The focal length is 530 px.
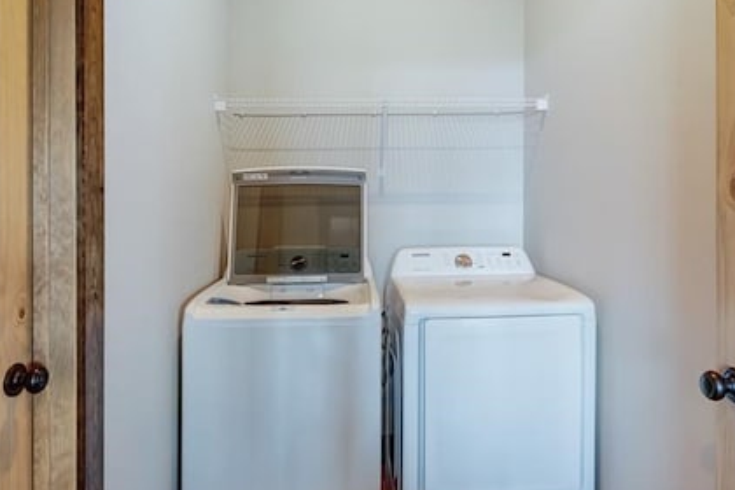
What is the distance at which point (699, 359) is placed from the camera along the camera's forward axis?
1239 mm

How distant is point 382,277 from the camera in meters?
2.53

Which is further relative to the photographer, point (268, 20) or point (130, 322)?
point (268, 20)

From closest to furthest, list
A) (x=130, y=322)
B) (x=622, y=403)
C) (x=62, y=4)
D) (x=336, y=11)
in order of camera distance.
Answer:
(x=62, y=4), (x=130, y=322), (x=622, y=403), (x=336, y=11)

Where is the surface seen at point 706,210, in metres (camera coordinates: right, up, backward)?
(0.80, 0.08, -1.19)

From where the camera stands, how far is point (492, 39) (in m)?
2.45

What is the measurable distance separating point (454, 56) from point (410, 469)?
179 centimetres

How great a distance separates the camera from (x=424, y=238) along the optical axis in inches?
99.0

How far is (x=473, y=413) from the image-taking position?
1.73 m

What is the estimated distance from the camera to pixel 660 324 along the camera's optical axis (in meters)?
1.40

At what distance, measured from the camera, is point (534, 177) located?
2353 millimetres

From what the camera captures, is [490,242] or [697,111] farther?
[490,242]

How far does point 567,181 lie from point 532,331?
64cm

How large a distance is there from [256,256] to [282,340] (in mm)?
494

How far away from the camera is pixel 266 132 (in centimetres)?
246

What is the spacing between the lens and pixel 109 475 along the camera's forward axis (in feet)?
4.31

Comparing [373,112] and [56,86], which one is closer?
[56,86]

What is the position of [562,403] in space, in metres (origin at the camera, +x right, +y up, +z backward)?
(0.65, -0.52, -1.73)

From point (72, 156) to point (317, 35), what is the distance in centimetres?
158

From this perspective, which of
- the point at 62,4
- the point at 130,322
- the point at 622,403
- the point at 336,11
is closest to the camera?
the point at 62,4

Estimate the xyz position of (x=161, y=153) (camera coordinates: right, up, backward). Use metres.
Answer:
(-0.60, 0.28, -1.59)

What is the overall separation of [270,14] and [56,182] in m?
1.62

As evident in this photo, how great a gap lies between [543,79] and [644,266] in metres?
1.09
